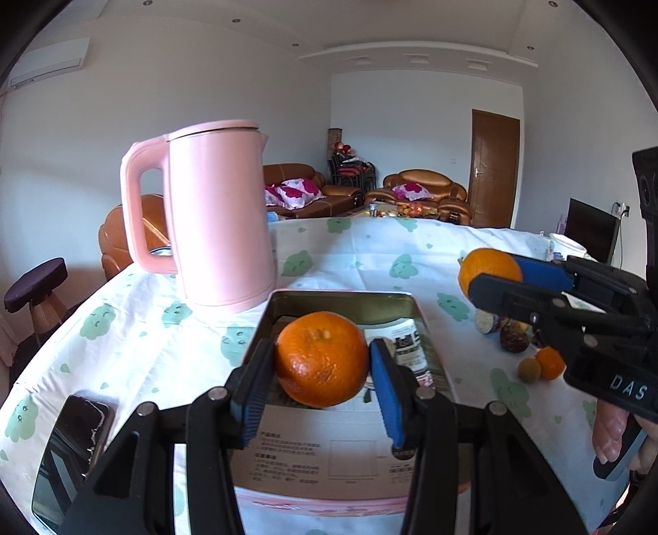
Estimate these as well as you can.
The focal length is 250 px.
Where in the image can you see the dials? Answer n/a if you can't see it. n/a
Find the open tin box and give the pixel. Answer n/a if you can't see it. (341, 294)
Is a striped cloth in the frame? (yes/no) No
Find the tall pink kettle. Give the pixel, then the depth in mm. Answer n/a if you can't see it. (218, 222), 257 mm
